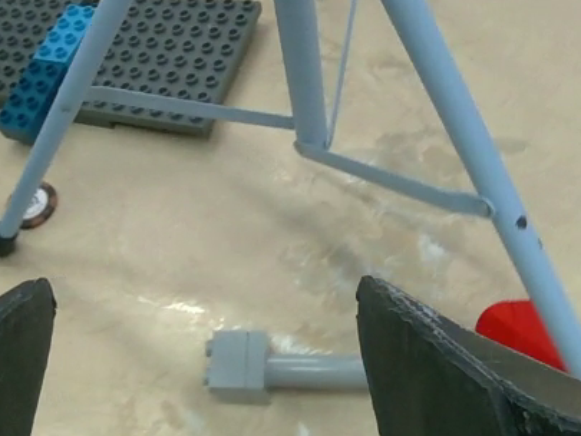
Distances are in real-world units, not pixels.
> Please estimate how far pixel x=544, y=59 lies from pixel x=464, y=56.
They're about 5.2 centimeters apart.
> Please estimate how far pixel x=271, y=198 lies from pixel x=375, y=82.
They're about 11.8 centimeters apart.
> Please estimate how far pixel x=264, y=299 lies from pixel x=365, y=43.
They're about 21.7 centimeters apart.
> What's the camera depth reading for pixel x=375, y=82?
45.5 centimeters from the camera.
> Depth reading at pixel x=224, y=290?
Roughly 38.3 centimeters.
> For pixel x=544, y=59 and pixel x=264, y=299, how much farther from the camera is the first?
7.2 centimeters, approximately.
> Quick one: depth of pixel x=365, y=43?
Pixel x=365, y=43 sits about 47.7 centimeters away.
